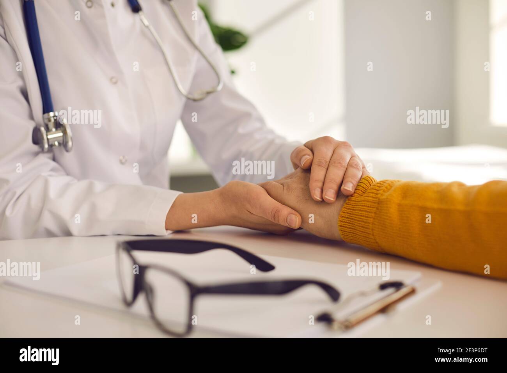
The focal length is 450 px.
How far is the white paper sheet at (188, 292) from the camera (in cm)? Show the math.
Opposite edges: (7, 279), (414, 290)
Real span ≈ 37.6 cm
Span in pixels = √((414 - 7)² + (290 - 279)²) = 407 px
Depth = focal length × real span / span in pixels = 450 × 37.6 / 407 = 41.6 cm
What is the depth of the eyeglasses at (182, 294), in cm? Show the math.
Opposite edges: (120, 291), (339, 291)
Real span ≈ 17.8 cm
Span in pixels = 339 - 120 = 219 px
Depth = focal length × real span / span in pixels = 450 × 17.8 / 219 = 36.6 cm
